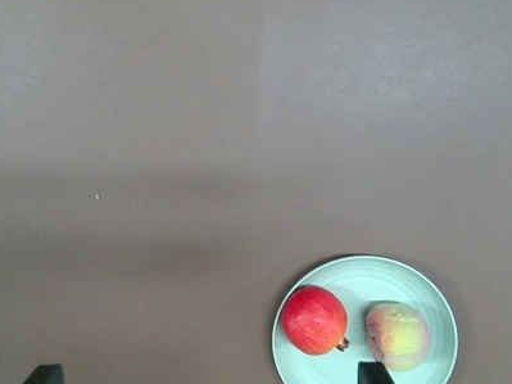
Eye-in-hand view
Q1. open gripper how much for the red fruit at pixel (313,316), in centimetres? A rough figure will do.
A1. Just about 8 centimetres.

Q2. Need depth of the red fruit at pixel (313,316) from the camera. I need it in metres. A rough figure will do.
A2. Its depth is about 0.57 metres.

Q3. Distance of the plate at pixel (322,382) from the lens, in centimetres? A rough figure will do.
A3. Depth: 64 centimetres.

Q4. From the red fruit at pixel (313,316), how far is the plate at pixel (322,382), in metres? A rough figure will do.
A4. 0.13 metres

